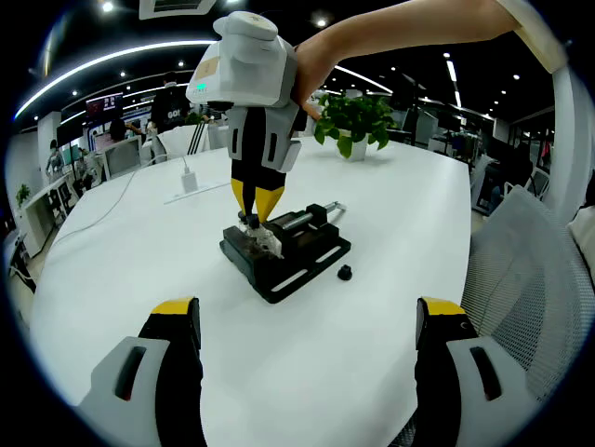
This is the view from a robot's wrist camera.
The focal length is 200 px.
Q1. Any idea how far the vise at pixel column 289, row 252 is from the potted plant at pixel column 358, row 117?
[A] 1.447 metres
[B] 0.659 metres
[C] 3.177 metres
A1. B

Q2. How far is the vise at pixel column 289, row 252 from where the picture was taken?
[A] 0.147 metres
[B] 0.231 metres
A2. B

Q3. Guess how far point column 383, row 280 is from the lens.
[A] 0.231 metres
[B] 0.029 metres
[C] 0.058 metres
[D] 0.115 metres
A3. A

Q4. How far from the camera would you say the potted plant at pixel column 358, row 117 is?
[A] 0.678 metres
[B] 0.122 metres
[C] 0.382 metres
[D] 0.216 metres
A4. A

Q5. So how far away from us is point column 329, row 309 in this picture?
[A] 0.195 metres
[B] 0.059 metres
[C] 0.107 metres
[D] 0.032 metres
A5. A

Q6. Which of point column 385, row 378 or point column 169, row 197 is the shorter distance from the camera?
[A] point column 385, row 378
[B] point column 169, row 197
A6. A

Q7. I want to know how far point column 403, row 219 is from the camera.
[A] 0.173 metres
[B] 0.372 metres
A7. B

